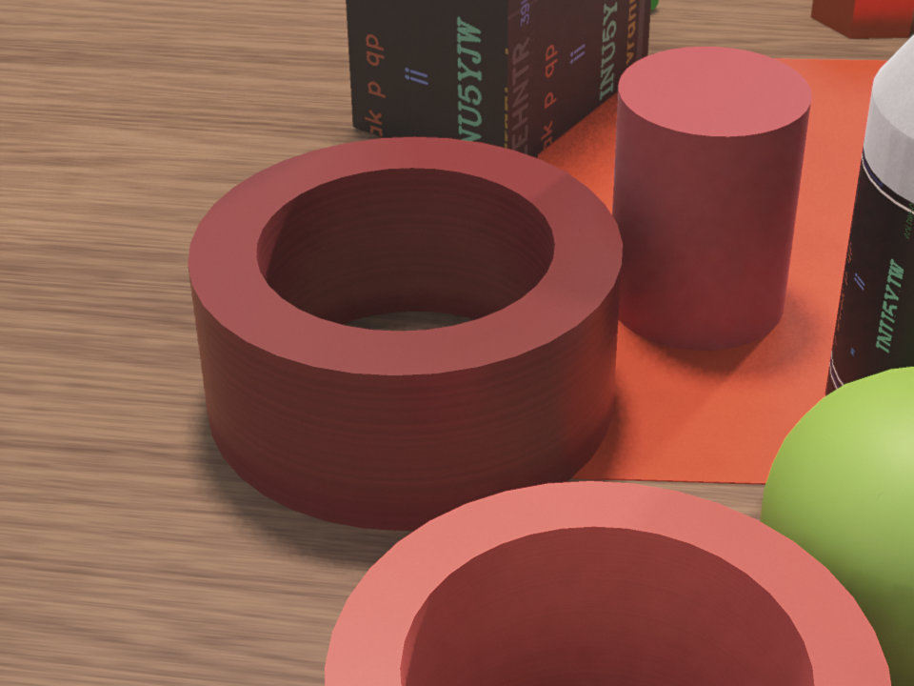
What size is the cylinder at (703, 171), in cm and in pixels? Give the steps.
Actual span ≈ 8.4 cm
Edges: (681, 347), (720, 48)
Apparent span = √((720 − 681)² + (347 − 48)²) = 302 px
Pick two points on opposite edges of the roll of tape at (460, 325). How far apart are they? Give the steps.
Actual span ≈ 10.5 cm
Edges: (200, 360), (618, 305)
Apparent span = √((618 − 200)² + (360 − 305)²) = 422 px
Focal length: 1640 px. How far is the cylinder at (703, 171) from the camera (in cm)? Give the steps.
Depth = focal length × actual span / apparent span = 1640 × 8.4 / 302 = 45.6 cm
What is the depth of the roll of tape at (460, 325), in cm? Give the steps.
Depth = focal length × actual span / apparent span = 1640 × 10.5 / 422 = 40.8 cm
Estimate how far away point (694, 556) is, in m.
0.33
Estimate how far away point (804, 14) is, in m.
0.63
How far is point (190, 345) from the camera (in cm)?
46.6
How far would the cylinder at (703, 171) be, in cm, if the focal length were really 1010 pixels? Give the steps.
Depth = focal length × actual span / apparent span = 1010 × 8.4 / 302 = 28.1 cm
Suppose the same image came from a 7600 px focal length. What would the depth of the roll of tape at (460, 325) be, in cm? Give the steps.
Depth = focal length × actual span / apparent span = 7600 × 10.5 / 422 = 189.1 cm
